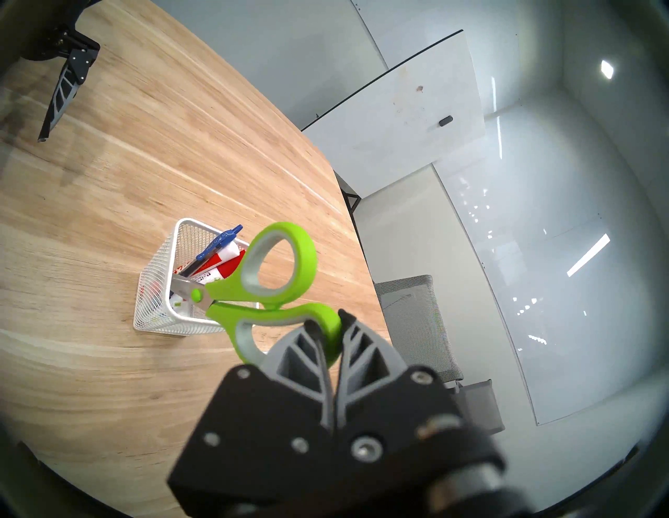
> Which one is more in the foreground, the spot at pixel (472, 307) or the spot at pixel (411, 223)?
spot at pixel (472, 307)
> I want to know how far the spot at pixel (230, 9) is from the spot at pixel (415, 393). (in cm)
210
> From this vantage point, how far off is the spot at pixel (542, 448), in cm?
156
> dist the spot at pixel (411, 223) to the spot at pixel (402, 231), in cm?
13
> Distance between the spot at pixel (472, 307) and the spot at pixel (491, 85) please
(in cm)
214
